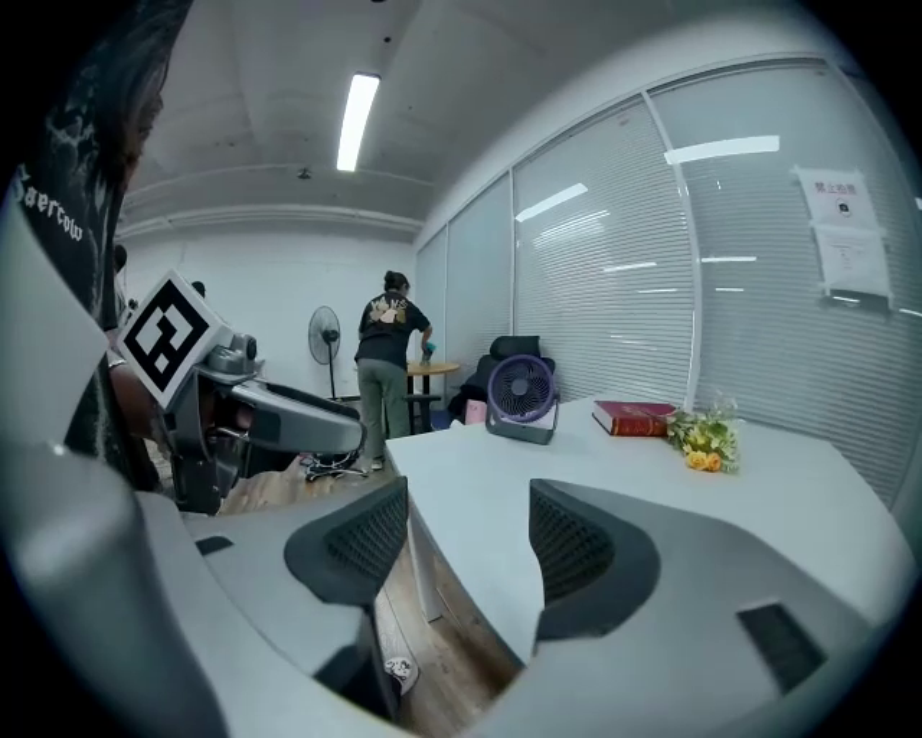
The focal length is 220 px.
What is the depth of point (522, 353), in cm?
131.9
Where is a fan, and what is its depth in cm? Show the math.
Position in the image: (520, 398)
Endpoints: (488, 396), (557, 401)
Apparent span = sqrt((557 - 488)^2 + (401 - 396)^2) = 69 px
True span ≈ 15.6 cm
Distance from the camera = focal length * true span / apparent span = 220 * 15.6 / 69 = 49.7 cm
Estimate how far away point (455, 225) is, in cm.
215.5
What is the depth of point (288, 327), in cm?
271.5
